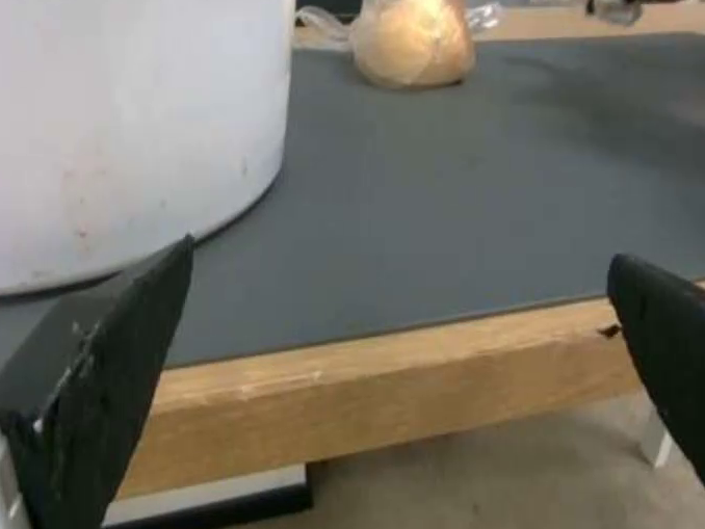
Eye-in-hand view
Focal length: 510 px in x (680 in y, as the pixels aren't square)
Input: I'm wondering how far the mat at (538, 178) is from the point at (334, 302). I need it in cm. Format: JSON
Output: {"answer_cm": 13.4}
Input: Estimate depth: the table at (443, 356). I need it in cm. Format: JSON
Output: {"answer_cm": 14.8}
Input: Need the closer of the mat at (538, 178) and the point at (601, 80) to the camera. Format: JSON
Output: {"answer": "mat at (538, 178)"}
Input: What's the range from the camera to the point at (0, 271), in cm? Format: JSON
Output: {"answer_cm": 15.3}
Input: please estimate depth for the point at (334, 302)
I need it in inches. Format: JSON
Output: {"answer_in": 6.6}
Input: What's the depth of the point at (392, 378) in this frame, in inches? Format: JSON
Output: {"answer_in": 5.7}
